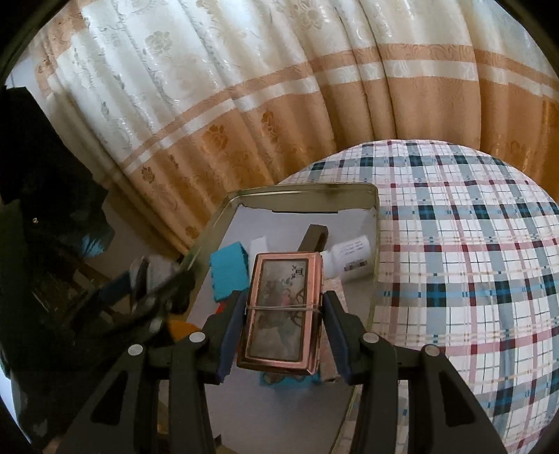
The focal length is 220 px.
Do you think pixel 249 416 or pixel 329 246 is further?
pixel 329 246

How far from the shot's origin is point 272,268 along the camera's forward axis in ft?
0.424

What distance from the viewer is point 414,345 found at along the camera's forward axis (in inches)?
5.55

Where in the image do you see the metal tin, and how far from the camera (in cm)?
(307, 190), 25.2 cm

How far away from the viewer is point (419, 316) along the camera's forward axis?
0.507 ft

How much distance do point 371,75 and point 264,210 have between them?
31.2cm

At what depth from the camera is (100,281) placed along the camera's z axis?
0.604 metres

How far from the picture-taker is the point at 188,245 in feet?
3.322

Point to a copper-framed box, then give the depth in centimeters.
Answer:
[281, 310], 11.1 centimeters

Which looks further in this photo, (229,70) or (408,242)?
(229,70)

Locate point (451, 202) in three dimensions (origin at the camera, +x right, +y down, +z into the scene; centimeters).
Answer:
(21.6, -4.8, 20.7)

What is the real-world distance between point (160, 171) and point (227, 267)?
70.0cm

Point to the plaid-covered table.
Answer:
(471,262)

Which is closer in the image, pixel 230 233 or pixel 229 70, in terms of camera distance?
pixel 230 233

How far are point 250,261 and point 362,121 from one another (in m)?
0.357

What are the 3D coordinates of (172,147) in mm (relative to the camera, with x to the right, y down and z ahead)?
(-341, -291, 563)

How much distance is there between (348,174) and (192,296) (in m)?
0.276

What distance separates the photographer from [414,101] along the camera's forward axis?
0.269m

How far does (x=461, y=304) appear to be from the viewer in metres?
0.140

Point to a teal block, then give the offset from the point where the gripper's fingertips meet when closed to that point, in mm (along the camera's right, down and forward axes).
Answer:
[229, 270], offset (-55, -6, 84)

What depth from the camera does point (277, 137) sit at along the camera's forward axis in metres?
0.452
